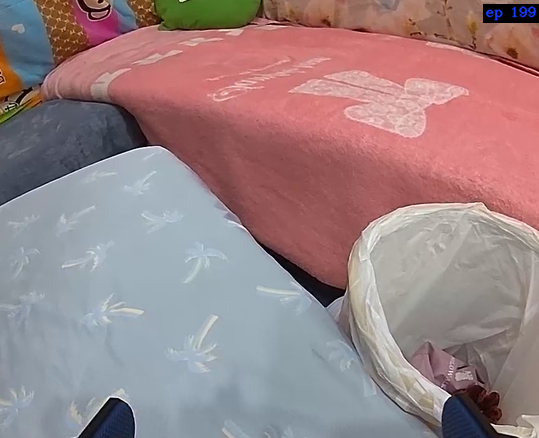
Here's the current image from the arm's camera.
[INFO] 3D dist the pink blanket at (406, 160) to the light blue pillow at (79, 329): 36.7 cm
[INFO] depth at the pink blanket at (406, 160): 40.8 cm
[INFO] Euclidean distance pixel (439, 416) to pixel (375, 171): 29.7 cm
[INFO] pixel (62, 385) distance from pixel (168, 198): 23.8 cm
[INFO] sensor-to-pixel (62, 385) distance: 24.0 cm
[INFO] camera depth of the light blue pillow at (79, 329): 28.3 cm
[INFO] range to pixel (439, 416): 19.1 cm
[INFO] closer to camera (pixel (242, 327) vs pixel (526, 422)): Pixel (526, 422)
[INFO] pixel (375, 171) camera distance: 43.2 cm
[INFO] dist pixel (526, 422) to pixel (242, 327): 21.2 cm
